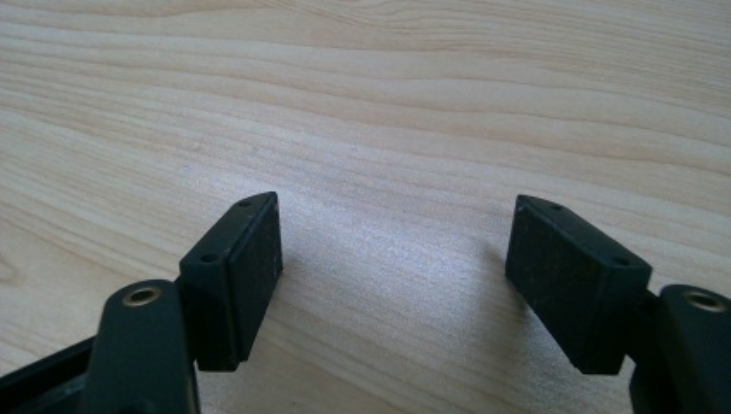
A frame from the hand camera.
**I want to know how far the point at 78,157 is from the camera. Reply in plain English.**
The point at 78,157 lies at roughly 12.3 cm from the camera.

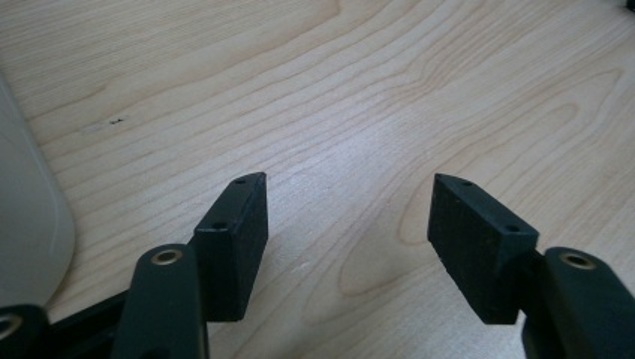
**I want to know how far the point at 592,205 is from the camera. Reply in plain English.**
The point at 592,205 lies at roughly 13.7 cm from the camera.

